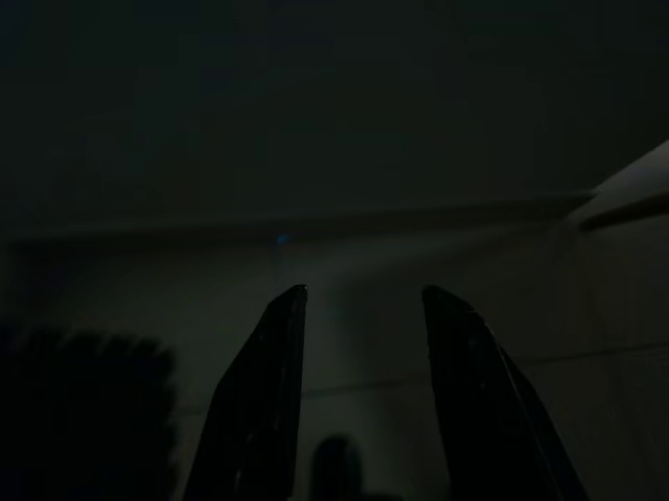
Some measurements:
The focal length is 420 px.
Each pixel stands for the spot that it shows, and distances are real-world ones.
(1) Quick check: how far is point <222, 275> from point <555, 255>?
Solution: approx. 67.9 cm
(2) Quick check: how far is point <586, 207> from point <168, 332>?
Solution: approx. 91.6 cm
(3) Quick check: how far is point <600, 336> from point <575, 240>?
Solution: approx. 20.3 cm
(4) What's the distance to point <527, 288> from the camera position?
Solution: approx. 83.2 cm
